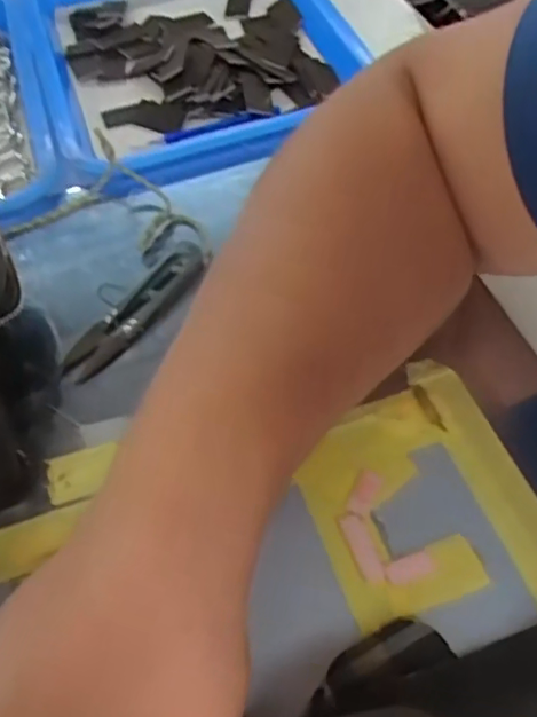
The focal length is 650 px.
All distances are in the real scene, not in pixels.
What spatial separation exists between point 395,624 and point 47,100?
417 mm

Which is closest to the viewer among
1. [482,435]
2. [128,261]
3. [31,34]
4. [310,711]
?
[310,711]

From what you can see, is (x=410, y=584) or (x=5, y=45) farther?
(x=5, y=45)

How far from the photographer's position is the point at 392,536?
0.276 meters

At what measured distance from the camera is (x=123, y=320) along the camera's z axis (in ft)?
1.173

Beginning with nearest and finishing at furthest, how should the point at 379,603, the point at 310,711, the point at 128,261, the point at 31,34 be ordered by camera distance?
the point at 310,711
the point at 379,603
the point at 128,261
the point at 31,34

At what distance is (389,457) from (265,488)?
0.109 meters

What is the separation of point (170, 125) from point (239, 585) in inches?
14.92

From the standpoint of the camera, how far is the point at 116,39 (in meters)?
0.543

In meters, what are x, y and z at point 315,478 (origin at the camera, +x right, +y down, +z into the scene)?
(0.022, 0.055, 0.292)

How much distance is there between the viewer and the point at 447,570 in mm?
261

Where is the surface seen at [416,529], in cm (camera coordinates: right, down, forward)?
(6.5, 7.6, 27.7)

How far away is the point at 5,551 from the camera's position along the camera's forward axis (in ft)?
0.920

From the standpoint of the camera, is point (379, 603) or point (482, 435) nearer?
point (379, 603)

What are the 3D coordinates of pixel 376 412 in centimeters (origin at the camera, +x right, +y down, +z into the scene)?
(5.3, 2.7, 31.2)

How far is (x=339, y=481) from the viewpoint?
291 millimetres

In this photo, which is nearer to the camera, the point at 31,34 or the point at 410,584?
the point at 410,584

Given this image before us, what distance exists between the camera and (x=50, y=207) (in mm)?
422

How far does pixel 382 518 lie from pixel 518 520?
0.059 meters

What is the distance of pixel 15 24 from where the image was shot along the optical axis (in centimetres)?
54.7

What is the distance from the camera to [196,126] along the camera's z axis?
473mm

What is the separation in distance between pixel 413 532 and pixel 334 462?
0.158ft

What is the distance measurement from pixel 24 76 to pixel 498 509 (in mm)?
444
